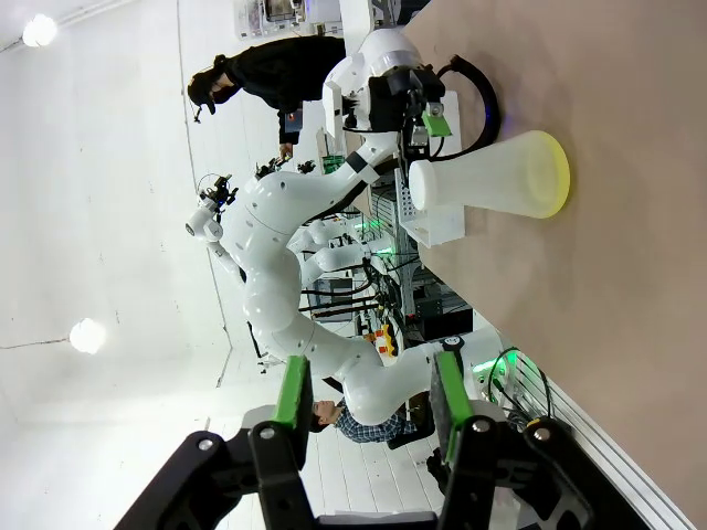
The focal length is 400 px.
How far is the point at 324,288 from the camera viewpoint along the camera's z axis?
9.496 feet

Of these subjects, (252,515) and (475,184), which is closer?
(475,184)

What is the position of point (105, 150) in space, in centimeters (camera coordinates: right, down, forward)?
(-286.7, -138.0, 384.6)

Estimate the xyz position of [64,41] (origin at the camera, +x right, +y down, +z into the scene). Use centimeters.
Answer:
(-339.1, -268.0, 322.1)

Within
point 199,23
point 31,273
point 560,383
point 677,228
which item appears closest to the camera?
point 677,228

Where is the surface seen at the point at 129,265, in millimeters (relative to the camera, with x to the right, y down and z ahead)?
(-2773, -64, 4411)

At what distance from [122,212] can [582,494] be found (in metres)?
5.01

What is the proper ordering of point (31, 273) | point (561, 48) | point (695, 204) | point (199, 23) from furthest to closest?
point (31, 273) → point (199, 23) → point (561, 48) → point (695, 204)

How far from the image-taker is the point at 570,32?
322 mm

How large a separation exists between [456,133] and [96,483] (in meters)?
4.14

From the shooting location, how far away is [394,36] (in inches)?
21.51

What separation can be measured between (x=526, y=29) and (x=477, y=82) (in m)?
0.13

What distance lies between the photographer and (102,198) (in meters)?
4.05

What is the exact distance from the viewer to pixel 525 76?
1.404 ft

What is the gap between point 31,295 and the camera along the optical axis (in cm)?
420.7

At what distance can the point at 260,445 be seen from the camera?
0.321 ft

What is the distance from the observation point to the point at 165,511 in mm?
74

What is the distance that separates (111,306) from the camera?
14.925 feet

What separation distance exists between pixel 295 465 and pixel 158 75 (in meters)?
4.67

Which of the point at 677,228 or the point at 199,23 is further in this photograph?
the point at 199,23

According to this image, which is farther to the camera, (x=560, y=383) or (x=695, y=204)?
(x=560, y=383)

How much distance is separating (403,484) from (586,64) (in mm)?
3154

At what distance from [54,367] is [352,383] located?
5.84 m
